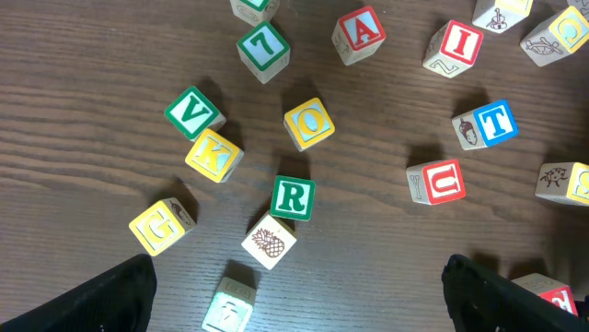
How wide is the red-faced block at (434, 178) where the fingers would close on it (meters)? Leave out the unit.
0.041
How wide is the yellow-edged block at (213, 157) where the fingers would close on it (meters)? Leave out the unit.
0.033
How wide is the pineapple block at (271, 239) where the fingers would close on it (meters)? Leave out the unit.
0.030
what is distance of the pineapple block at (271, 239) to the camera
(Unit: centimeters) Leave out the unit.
21.8
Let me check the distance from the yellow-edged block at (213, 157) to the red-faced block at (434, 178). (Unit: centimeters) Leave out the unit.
16.7
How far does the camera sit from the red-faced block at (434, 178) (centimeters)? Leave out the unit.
22.8
